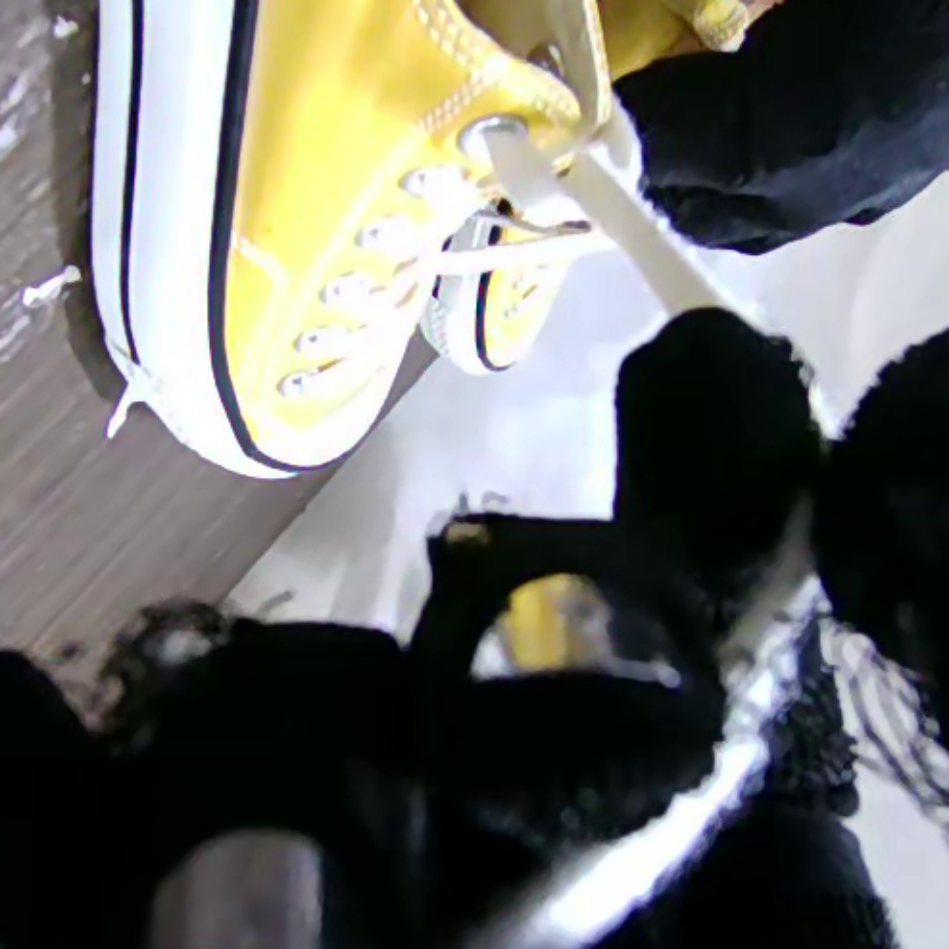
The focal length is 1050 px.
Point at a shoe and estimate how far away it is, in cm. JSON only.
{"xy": [350, 29], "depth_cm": 16.5}
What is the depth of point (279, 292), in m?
0.211
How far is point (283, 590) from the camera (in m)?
0.531
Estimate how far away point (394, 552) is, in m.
0.543
